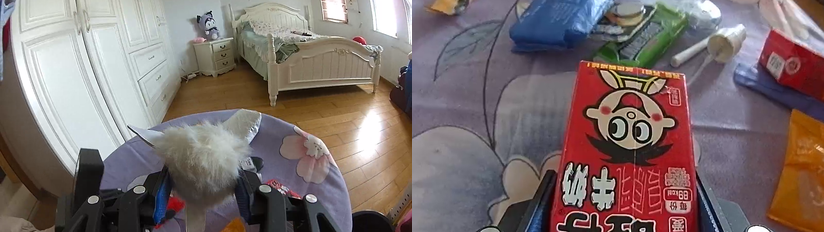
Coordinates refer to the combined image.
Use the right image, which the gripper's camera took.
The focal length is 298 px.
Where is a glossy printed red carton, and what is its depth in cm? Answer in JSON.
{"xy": [628, 166], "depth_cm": 10.0}
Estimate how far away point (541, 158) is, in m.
0.14
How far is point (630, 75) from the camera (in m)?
0.12
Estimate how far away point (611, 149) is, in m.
0.10
